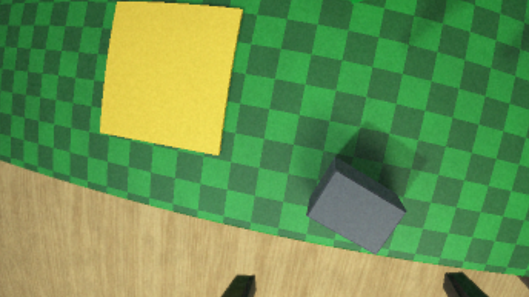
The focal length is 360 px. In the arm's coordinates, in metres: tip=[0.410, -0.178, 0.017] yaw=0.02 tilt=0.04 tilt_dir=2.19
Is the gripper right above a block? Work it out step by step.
Block: at (355, 206)
Going straight down, the gripper lands at: (343, 197)
Gap right in the picture ≈ 0.007 m
Gap up in the picture ≈ -0.006 m
Picture right, in the arm's axes = (cos(yaw), sin(yaw)) = (cos(0.02), sin(0.02)) = (1.000, 0.020)
Picture up, in the arm's axes = (-sin(yaw), cos(yaw)) = (-0.020, 1.000)
Move = gap right × picture right + gap up × picture up = 0.007 × (1.000, 0.020) + (-0.006) × (-0.020, 1.000) = (0.007, -0.006) m
Target = tip + move = (0.410, -0.178) + (0.007, -0.006) = (0.417, -0.184) m
Distance to move = √(0.007² + (-0.006)²) = 0.009 m
Lined up (within 0.02 m)? 0.009 < 0.02, so yes
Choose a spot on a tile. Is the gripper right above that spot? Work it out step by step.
Tile: at (169, 73)
Going straight down, the gripper lands at: (343, 197)
Gap right in the picture ≈ -0.123 m
Gap up in the picture ≈ 0.079 m
Picture right, in the arm's axes = (cos(yaw), sin(yaw)) = (cos(0.02), sin(0.02)) = (1.000, 0.020)
Picture up, in the arm's axes = (-sin(yaw), cos(yaw)) = (-0.020, 1.000)
Move = gap right × picture right + gap up × picture up = -0.123 × (1.000, 0.020) + 0.079 × (-0.020, 1.000) = (-0.125, 0.077) m
Target = tip + move = (0.410, -0.178) + (-0.125, 0.077) = (0.285, -0.101) m
Distance to move = √((-0.125)² + 0.077²) = 0.147 m
Lined up (within 0.02 m)? 0.147 ≥ 0.02, so no
